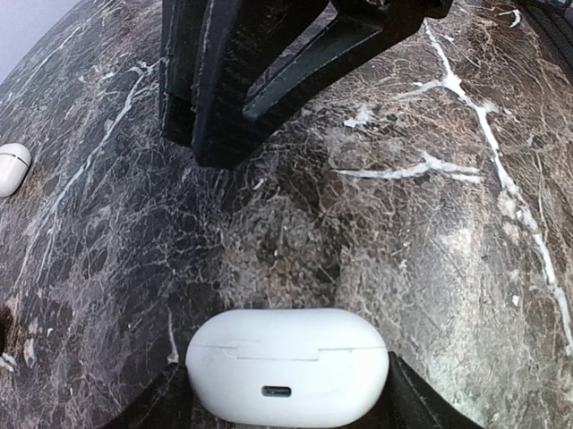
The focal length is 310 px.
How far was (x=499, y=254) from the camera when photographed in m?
0.107

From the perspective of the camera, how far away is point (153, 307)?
0.401 ft

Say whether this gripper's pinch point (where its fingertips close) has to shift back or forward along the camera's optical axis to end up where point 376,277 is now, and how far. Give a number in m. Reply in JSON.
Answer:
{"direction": "forward", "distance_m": 0.021}

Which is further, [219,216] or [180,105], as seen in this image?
[219,216]

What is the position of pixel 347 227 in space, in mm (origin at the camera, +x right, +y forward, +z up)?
(28, 125, -5)

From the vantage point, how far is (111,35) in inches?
10.64

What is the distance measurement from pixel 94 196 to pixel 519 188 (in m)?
0.230

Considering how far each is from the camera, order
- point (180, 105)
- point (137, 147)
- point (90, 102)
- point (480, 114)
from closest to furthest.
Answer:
point (180, 105) → point (480, 114) → point (137, 147) → point (90, 102)

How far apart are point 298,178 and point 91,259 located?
11.4 cm

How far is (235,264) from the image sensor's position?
12.6 centimetres

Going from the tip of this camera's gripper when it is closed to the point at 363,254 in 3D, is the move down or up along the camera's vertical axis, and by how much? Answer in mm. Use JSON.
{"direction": "up", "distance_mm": 39}

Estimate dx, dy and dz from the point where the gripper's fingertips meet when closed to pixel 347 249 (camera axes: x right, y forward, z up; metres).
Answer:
(0.025, 0.028, 0.040)

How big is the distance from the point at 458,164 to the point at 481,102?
5.5 centimetres

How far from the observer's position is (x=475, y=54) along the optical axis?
6.49 inches

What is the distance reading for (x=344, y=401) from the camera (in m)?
0.076

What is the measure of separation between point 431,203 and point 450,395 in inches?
3.16

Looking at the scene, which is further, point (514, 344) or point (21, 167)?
point (21, 167)

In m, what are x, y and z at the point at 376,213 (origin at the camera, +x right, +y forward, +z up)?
(0.041, 0.126, 0.001)

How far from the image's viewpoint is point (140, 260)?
134 millimetres

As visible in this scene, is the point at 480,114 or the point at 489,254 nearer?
the point at 489,254

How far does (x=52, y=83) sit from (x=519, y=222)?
412 millimetres

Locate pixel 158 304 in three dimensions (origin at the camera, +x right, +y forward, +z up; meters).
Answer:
(-0.053, 0.123, -0.038)

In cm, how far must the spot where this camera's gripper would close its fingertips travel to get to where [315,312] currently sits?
2.5

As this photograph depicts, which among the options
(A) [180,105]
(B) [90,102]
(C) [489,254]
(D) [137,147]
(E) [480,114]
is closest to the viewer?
(A) [180,105]

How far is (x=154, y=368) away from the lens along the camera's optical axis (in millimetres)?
110

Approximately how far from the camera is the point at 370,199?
0.129 m

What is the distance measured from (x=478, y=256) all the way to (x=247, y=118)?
10.5 centimetres
